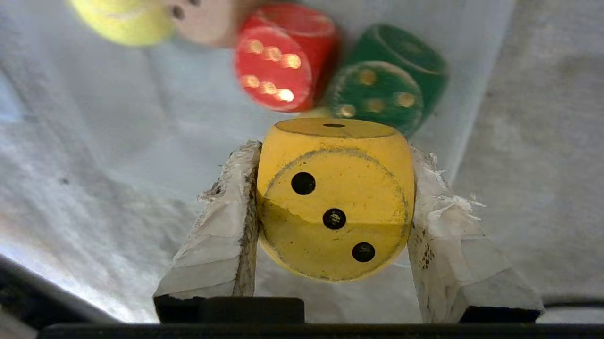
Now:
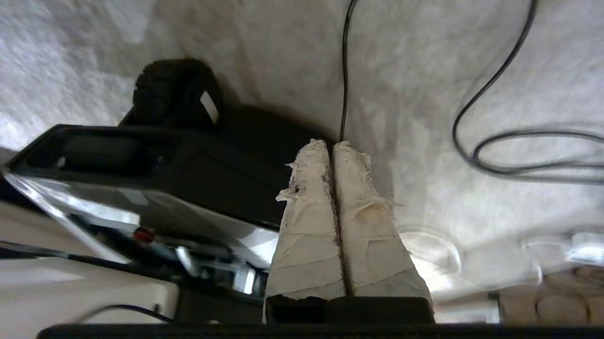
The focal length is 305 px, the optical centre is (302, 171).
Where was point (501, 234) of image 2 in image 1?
out of view
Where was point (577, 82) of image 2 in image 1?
out of view
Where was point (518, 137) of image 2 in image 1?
out of view
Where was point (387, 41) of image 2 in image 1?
out of view
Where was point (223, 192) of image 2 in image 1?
out of view
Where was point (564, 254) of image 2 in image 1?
out of view
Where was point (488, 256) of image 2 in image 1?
out of view
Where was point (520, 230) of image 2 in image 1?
out of view
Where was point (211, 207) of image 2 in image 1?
out of view
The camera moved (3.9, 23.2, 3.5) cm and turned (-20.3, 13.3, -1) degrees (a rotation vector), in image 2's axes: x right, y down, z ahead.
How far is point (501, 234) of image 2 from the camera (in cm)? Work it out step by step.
Match in image 1: out of view, so can't triangulate
Depth ≈ 63.9 cm
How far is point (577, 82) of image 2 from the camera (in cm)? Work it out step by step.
Match in image 1: out of view, so can't triangulate
Depth ≈ 34.8 cm
